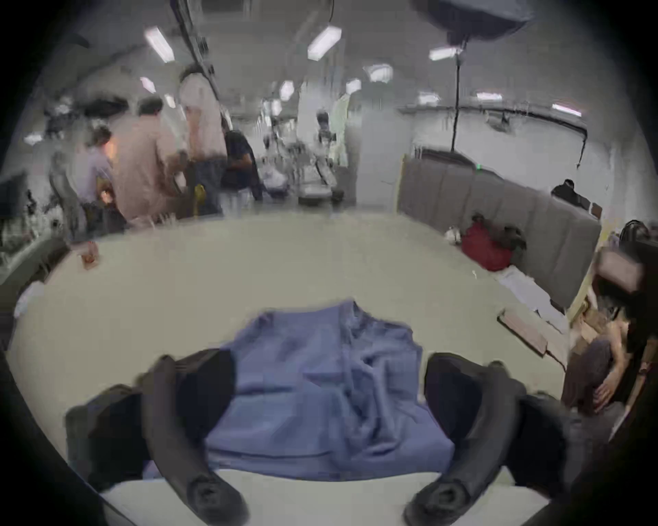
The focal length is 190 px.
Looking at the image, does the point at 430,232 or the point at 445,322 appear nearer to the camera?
the point at 445,322

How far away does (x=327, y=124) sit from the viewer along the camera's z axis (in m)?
2.449

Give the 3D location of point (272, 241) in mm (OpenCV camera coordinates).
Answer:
(-194, -77, 641)

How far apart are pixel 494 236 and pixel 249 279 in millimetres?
846

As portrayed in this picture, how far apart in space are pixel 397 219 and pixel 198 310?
105.0cm

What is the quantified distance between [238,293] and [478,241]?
0.836 metres

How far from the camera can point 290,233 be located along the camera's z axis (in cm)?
71.9

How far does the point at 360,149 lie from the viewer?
9.173ft

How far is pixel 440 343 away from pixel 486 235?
57.3cm

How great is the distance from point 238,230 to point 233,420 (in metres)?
0.677

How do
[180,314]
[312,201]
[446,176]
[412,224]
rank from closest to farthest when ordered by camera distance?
[180,314] → [446,176] → [412,224] → [312,201]

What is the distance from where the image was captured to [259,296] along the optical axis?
0.382m

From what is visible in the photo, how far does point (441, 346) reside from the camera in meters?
0.290

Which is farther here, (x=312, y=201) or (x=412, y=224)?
(x=312, y=201)

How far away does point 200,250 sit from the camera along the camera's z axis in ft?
1.751

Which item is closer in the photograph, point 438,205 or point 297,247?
point 297,247

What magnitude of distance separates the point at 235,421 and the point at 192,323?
21.0 cm

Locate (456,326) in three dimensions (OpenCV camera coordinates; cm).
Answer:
(26.0, 12.9, 33.2)

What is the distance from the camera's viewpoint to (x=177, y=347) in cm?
23.4

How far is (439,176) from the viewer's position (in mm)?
848

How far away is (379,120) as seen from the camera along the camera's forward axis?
2.515 meters

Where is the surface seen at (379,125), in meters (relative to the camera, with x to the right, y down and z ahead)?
(0.808, -2.226, 2.569)

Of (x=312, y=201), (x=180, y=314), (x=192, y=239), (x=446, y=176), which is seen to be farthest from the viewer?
(x=312, y=201)
